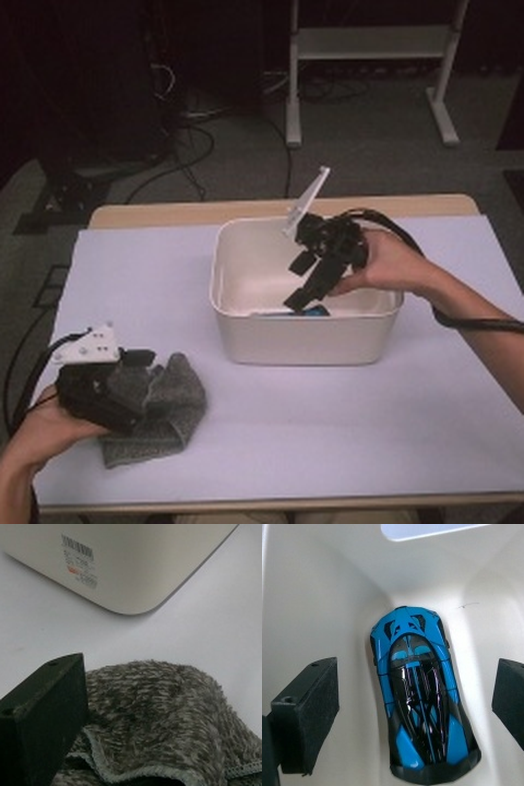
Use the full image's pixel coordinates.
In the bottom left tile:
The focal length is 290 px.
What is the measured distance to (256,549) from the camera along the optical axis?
0.293 metres

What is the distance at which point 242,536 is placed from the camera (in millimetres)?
307

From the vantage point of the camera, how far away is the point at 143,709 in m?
0.155

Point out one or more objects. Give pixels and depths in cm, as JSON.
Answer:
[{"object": "bin", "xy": [126, 548], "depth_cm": 17.1}, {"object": "towel", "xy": [166, 734], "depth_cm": 12.7}, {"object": "barcode label", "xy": [79, 562], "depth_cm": 20.1}]

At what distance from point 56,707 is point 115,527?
0.118 meters

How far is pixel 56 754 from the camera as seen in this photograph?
0.079 m

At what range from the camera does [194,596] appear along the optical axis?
0.251 meters

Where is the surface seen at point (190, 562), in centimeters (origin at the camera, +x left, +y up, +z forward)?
(-5.0, 7.8, 23.6)

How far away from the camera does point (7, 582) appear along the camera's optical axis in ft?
0.862

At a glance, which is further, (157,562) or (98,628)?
(98,628)

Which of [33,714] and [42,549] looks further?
[42,549]

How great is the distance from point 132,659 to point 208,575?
120mm

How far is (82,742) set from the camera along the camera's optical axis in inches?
5.54

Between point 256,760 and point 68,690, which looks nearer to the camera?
point 68,690

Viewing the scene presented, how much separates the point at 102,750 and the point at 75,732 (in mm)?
55

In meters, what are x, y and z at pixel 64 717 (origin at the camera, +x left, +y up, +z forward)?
(0.017, -0.017, 0.083)

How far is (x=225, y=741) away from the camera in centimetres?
15.3

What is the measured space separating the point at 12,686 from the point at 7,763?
0.148 metres
